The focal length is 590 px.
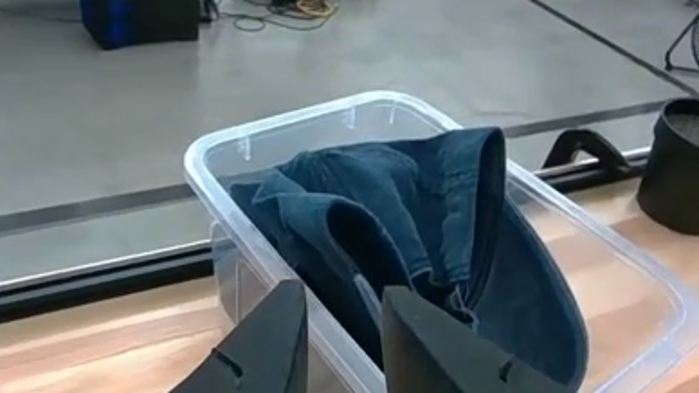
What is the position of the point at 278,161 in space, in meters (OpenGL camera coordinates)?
(-0.048, 0.023, -0.387)

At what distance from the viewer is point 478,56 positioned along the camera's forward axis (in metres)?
3.08

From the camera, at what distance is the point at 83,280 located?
0.42 metres

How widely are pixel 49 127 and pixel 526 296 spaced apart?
209.1 centimetres

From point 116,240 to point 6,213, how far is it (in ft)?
1.17

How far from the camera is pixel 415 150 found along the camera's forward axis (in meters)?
0.41

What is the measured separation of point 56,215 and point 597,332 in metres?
1.69

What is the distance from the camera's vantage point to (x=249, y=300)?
35.4 cm

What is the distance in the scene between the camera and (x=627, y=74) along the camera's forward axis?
317.3cm

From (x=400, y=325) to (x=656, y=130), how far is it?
23.54 inches

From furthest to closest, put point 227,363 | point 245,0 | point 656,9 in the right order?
point 656,9 → point 245,0 → point 227,363

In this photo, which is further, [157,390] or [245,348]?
[157,390]

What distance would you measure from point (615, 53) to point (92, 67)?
2741 millimetres

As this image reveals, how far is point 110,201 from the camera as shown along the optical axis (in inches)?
70.19

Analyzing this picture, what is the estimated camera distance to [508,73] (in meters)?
3.00

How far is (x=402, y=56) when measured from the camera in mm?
2957

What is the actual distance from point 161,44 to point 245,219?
102.11 inches

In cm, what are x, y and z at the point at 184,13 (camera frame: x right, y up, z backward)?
(-76.4, 84.1, -263.9)

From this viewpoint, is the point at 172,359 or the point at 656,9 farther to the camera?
the point at 656,9

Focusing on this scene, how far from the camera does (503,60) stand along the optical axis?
10.182 feet

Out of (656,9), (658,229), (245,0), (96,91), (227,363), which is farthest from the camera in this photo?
(656,9)

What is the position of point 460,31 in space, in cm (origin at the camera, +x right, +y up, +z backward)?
(60.0, 90.9, -330.1)

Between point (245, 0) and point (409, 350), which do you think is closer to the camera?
point (409, 350)
